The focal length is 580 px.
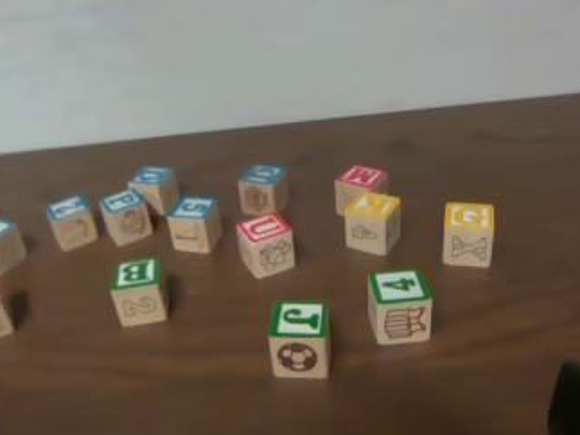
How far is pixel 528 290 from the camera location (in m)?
0.37

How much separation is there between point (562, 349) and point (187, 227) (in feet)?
0.81

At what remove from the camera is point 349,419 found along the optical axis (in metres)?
0.30

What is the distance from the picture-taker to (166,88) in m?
0.60

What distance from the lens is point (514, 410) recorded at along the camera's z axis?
0.971 ft

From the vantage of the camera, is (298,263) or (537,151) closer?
(298,263)

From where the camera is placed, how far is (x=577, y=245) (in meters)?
0.41

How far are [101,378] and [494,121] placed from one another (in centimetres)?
43.9

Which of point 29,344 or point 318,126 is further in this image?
point 318,126

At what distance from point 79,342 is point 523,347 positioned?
0.26 meters

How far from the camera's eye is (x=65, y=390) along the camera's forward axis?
0.33 metres

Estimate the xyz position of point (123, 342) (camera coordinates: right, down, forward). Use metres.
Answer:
(-0.104, 0.077, 0.355)

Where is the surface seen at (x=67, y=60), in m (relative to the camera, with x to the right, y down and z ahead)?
(-0.229, -0.161, 0.578)

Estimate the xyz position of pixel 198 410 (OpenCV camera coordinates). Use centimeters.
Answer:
(-4.9, 10.2, 30.7)

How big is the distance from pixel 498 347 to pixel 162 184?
27.7 centimetres

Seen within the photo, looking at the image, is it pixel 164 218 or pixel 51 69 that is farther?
pixel 51 69

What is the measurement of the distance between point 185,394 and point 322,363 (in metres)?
0.08

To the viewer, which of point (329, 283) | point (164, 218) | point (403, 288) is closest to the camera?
point (403, 288)

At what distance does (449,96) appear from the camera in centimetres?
62.2

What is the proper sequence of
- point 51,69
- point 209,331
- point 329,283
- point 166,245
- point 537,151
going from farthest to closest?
point 51,69 → point 537,151 → point 166,245 → point 329,283 → point 209,331

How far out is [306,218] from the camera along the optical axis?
18.18 inches

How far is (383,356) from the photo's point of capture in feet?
1.09

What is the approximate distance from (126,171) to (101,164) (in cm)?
3.7
